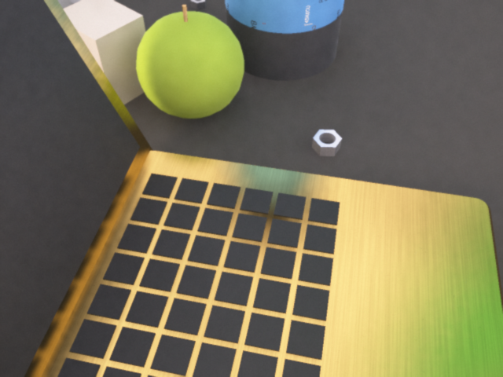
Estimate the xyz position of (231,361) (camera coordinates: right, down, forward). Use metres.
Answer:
(-0.009, 0.076, 0.220)

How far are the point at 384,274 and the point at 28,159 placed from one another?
0.579 ft

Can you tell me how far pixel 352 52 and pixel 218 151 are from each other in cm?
15.3

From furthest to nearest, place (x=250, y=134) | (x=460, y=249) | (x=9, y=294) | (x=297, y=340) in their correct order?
(x=250, y=134) → (x=460, y=249) → (x=297, y=340) → (x=9, y=294)

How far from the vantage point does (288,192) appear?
0.938 feet

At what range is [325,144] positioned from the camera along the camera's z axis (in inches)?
12.47

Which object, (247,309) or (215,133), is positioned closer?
(247,309)

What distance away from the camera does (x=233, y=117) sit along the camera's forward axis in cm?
34.7

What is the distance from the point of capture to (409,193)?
0.28 meters

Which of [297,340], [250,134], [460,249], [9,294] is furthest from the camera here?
[250,134]

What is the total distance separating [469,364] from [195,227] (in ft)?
0.48

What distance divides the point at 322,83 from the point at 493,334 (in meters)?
0.21

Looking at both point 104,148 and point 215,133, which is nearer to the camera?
point 104,148

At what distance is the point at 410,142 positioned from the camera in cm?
33.0

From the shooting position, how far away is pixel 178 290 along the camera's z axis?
9.57 inches

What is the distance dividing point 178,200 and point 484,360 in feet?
0.56

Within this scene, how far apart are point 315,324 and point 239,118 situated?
0.540 ft

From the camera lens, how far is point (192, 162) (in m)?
0.30

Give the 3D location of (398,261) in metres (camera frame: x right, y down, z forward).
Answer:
(0.075, 0.038, 0.255)

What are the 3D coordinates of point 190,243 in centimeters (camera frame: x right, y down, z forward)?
(-3.2, 2.9, 26.3)

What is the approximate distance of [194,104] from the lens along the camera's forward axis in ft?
1.03

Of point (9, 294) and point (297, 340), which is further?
point (297, 340)

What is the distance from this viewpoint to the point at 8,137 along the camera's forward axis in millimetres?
210
